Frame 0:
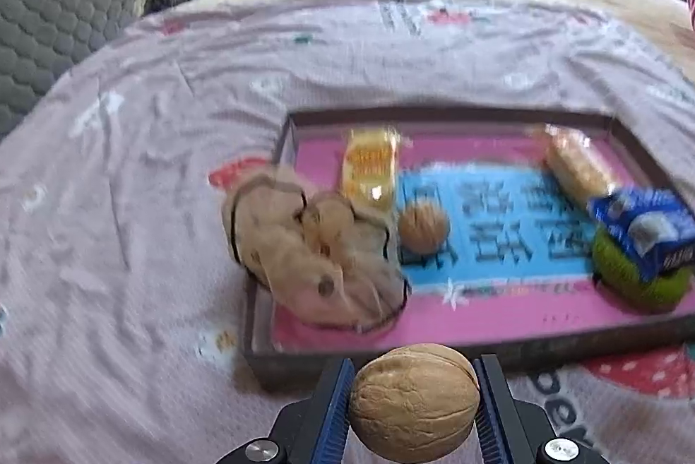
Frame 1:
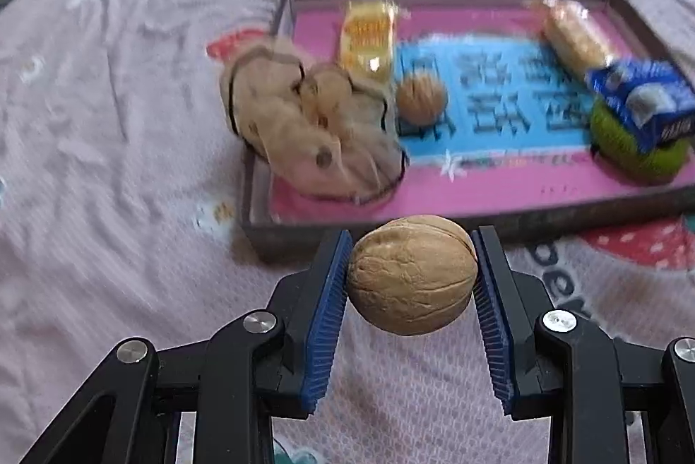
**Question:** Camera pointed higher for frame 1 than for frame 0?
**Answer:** No

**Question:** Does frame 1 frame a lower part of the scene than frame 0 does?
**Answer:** Yes

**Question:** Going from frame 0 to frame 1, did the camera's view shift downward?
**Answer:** Yes

